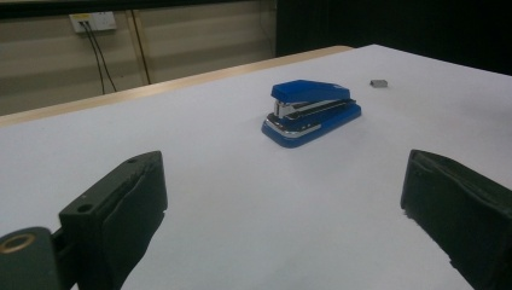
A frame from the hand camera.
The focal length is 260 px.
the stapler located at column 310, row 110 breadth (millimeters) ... 67
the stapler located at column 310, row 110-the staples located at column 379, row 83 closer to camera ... stapler
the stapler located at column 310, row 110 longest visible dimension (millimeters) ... 114
